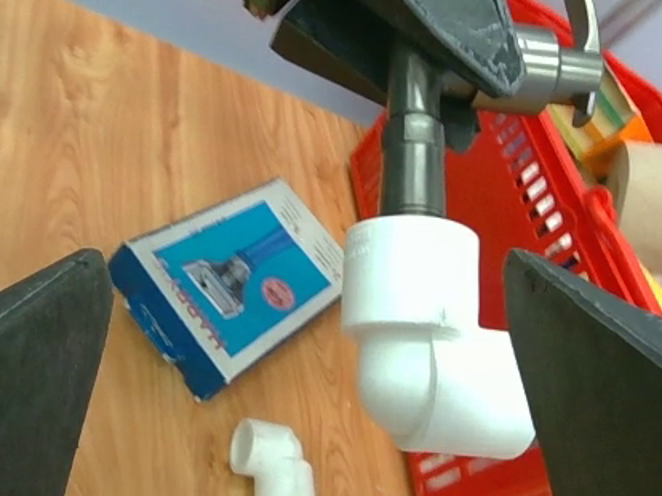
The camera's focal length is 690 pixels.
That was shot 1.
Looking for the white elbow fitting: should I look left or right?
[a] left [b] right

b

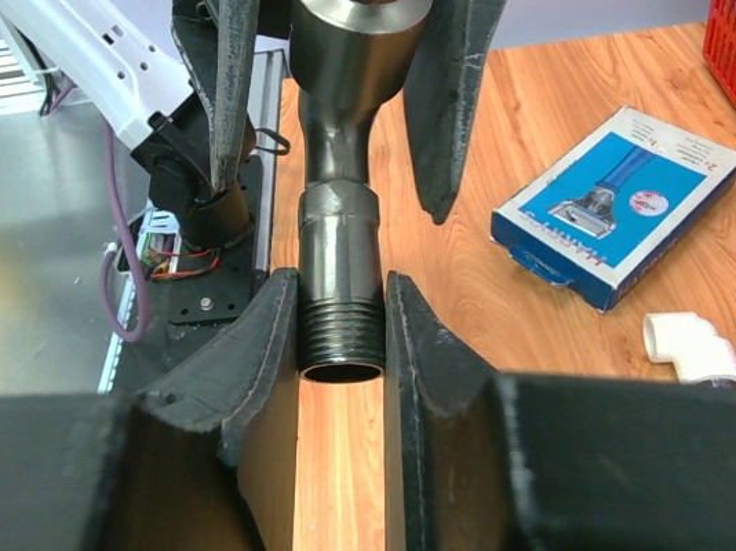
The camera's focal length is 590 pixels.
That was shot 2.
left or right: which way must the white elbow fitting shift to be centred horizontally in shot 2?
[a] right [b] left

b

